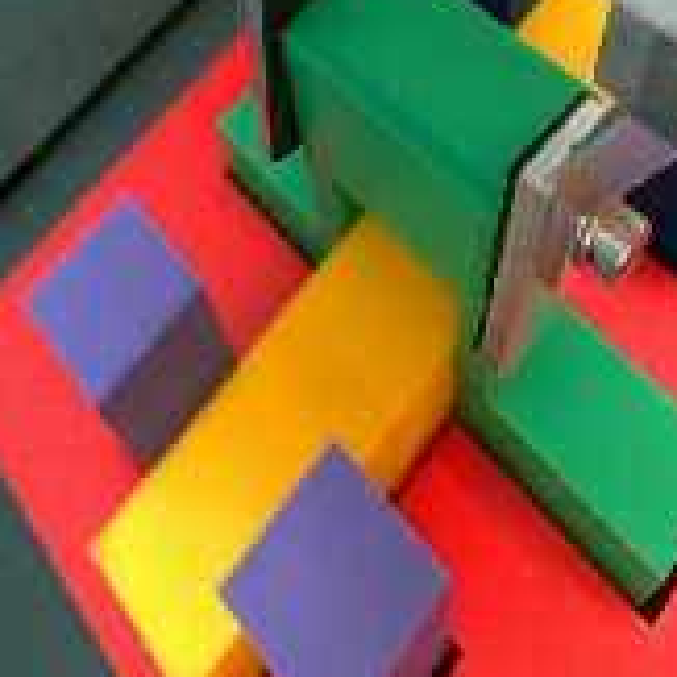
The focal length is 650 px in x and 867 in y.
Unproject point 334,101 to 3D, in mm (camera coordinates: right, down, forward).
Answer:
(-1, -40, 147)

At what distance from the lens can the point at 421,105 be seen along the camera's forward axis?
0.445 feet

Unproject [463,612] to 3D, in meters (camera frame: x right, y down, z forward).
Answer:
(0.031, 0.051, 0.159)

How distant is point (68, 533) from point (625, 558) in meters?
0.147

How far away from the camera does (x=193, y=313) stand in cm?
14.3

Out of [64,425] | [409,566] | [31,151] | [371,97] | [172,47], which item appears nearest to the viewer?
[409,566]

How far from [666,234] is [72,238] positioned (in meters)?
0.186

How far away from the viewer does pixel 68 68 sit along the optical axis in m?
0.308

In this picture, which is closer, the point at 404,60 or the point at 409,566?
the point at 409,566

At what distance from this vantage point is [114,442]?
190 mm

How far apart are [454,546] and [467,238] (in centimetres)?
6.4

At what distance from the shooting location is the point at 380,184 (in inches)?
6.01

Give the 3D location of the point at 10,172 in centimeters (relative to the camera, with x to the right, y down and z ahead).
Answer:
(-15.2, -5.8, 30.3)

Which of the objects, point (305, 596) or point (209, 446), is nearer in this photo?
point (305, 596)

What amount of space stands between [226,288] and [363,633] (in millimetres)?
114

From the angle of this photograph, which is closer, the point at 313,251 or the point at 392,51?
the point at 392,51

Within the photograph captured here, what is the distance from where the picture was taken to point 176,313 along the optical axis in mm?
139

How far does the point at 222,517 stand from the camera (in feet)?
0.483

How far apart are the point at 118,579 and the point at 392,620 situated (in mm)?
69

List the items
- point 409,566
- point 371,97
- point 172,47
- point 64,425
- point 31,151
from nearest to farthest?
point 409,566 → point 371,97 → point 64,425 → point 31,151 → point 172,47

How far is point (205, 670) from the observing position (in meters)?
0.136

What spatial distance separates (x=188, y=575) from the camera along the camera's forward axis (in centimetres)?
14.4
